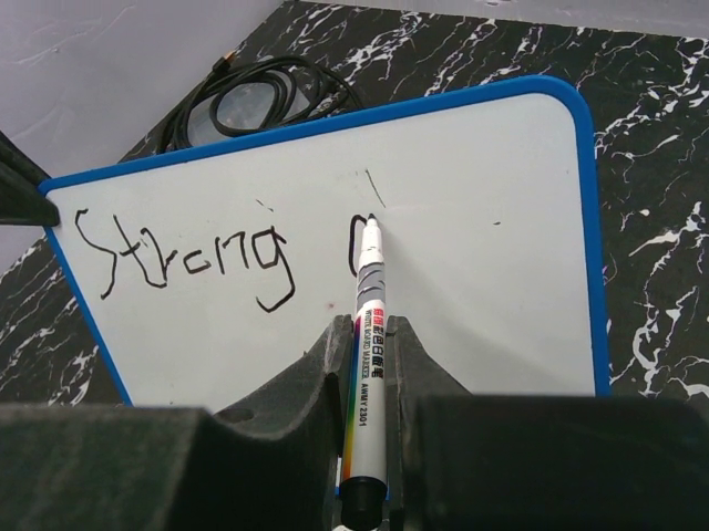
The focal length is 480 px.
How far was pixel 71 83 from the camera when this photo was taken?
0.651 m

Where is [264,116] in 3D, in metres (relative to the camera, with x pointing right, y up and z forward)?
(-0.093, 0.154, 0.509)

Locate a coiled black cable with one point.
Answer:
(257, 100)

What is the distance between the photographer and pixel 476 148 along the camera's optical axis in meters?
0.178

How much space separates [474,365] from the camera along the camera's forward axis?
21.3 cm

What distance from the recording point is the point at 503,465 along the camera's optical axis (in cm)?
3.0

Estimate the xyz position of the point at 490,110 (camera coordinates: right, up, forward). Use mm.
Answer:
(50, 57, 172)

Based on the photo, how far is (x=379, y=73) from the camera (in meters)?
0.553

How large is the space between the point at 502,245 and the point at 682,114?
29.1cm

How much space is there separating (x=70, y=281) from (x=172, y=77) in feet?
1.755

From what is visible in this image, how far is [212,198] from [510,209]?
0.467 feet

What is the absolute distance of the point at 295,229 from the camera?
22.7cm

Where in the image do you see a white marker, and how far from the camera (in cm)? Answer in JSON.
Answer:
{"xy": [368, 321], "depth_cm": 14.1}

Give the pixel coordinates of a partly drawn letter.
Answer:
(351, 249)

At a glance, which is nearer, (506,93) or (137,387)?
(506,93)

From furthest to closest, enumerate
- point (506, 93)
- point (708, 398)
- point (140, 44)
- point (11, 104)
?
point (140, 44) → point (11, 104) → point (708, 398) → point (506, 93)

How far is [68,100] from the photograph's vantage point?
656 millimetres

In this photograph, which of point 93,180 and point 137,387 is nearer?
point 93,180

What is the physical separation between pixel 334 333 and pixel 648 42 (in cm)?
46.0

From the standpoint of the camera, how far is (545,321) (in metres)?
0.192
